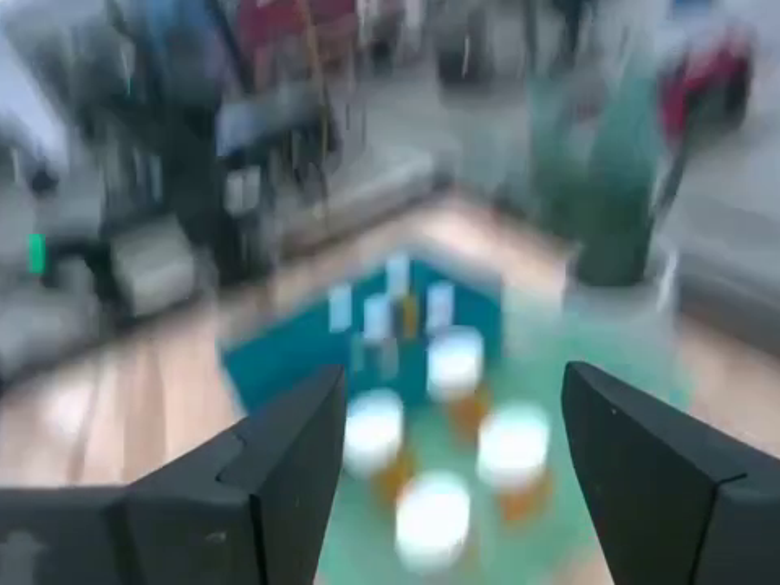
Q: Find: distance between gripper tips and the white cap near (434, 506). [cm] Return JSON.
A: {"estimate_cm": 23.9}
